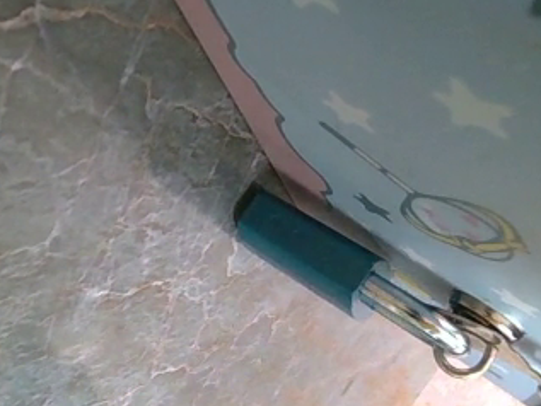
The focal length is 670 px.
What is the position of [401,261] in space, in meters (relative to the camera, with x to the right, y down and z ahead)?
(0.021, 0.010, 0.115)

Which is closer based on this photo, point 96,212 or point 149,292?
point 96,212

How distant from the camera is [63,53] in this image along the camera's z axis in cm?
6.8

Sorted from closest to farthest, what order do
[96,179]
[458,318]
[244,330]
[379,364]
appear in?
[96,179] → [458,318] → [244,330] → [379,364]

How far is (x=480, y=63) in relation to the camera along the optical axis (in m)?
0.05

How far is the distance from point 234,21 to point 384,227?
0.149 feet

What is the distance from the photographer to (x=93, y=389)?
4.47 inches

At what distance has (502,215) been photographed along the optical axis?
69 mm

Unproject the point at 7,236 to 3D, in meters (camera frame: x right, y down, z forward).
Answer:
(-0.031, 0.004, 0.076)

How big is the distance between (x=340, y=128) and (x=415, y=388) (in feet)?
1.72

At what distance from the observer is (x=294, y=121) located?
88 millimetres

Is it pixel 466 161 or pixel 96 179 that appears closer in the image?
pixel 466 161

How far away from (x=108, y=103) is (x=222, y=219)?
0.147ft

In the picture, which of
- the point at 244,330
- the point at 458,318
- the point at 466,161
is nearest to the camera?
the point at 466,161

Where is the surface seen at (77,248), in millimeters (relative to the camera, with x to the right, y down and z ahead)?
(-26, 6, 88)

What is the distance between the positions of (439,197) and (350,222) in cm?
4.1

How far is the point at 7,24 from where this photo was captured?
6.1cm

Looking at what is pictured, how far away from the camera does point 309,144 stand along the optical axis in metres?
0.09

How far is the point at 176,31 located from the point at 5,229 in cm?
3.2

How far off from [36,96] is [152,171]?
1.07 inches

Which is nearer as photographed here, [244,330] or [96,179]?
[96,179]

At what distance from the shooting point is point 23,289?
0.273ft

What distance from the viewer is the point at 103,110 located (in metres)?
0.08
